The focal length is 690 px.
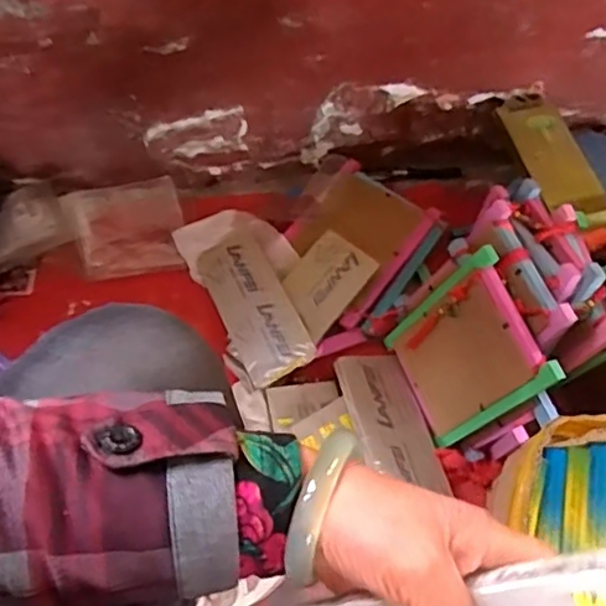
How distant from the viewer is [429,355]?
2.650 ft

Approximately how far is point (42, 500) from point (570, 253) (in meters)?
0.593

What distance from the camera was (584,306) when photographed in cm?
69.0

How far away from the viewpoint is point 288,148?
3.232 ft

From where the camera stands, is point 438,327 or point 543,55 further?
point 543,55

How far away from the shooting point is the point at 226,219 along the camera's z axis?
94.7 centimetres

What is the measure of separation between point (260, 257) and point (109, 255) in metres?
0.216

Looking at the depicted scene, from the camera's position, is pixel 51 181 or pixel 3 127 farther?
pixel 51 181

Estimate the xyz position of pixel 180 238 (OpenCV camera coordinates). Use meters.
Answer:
(-0.170, -0.089, 0.953)

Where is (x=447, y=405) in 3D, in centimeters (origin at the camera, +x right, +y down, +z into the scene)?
(16.4, 11.6, 79.1)

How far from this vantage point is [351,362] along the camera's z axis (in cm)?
84.0

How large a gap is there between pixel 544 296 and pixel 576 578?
453 millimetres

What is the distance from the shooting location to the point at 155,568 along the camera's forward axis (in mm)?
315

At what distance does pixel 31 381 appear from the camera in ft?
1.293

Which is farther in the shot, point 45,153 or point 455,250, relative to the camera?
point 45,153

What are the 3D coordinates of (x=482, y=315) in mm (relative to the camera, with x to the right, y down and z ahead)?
(189, 13, 732)

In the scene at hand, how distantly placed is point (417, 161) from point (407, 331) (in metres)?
0.305

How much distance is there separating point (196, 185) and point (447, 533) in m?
0.804

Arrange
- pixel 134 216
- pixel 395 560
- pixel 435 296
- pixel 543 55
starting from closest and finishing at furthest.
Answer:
pixel 395 560 → pixel 435 296 → pixel 543 55 → pixel 134 216

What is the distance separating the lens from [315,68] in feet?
2.779

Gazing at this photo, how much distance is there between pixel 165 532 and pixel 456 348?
0.515 metres

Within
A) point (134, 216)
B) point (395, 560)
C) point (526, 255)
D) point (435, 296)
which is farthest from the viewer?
point (134, 216)

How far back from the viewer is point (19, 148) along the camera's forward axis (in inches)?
36.66
